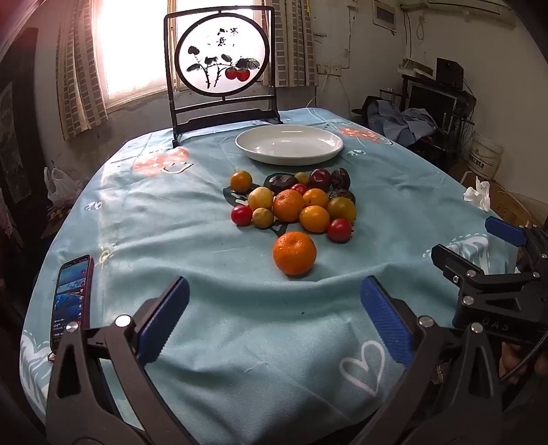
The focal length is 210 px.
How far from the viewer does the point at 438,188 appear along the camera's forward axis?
361 mm

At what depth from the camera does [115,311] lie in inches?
6.87

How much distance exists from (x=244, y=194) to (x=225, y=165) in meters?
0.121

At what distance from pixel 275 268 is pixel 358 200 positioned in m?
0.191

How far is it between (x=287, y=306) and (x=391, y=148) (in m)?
0.539

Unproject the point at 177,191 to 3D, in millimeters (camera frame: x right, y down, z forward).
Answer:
(-180, -48, 364)

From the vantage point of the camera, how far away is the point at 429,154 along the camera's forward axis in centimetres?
89.2

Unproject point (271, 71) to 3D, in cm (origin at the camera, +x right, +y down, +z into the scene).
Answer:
(-0.9, -49.1, 58.9)

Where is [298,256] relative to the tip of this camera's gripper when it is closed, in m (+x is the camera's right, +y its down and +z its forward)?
(0.025, 0.005, 0.076)

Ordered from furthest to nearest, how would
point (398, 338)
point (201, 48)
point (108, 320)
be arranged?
1. point (201, 48)
2. point (108, 320)
3. point (398, 338)

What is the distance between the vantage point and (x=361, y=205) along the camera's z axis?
319mm

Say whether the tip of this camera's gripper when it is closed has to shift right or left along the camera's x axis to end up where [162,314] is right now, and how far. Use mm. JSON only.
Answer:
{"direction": "left", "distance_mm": 49}

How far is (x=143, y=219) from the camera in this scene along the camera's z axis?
300mm

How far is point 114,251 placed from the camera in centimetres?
24.4

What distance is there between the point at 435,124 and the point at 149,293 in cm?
168.8

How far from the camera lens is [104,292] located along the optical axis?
19.1cm

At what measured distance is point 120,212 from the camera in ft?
1.032

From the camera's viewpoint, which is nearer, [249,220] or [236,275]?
[236,275]

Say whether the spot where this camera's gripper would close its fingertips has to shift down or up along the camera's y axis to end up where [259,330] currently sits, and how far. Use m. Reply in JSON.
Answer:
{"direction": "down", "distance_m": 0.067}

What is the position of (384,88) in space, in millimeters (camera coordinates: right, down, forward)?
(911, -1065, 1327)

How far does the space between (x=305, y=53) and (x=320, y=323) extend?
1.319m

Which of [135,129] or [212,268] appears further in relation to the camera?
[135,129]

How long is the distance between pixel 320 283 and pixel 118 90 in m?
1.456

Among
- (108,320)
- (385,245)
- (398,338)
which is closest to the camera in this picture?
(398,338)

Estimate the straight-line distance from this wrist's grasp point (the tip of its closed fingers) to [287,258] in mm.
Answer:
79

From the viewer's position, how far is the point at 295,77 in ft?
3.364

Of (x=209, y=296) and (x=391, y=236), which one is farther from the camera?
(x=391, y=236)
